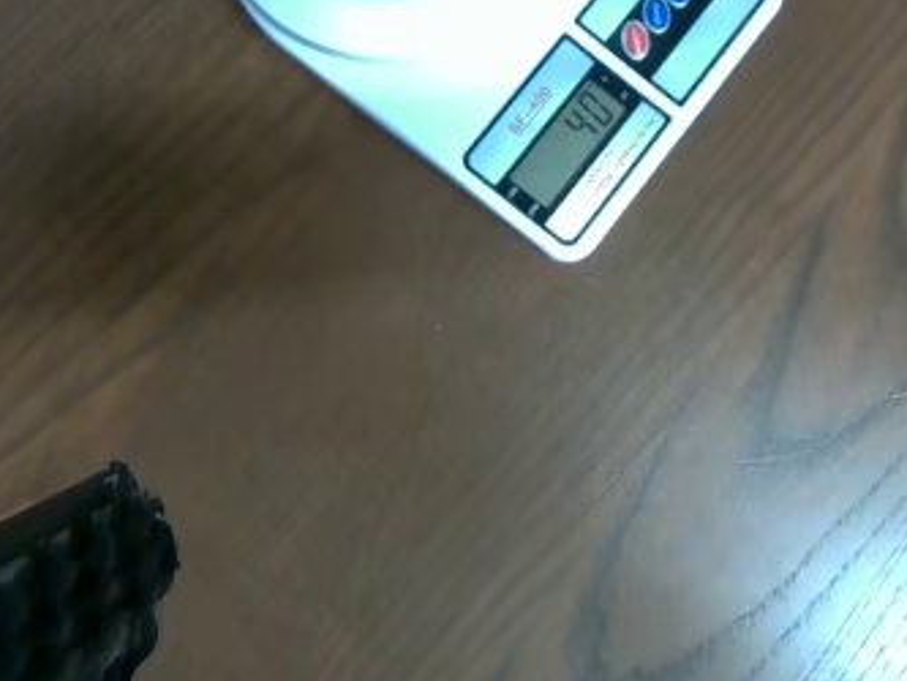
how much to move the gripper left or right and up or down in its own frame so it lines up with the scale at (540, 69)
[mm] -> left by 18 millimetres; down by 29 millimetres
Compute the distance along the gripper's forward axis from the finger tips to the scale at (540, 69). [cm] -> 27.4 centimetres
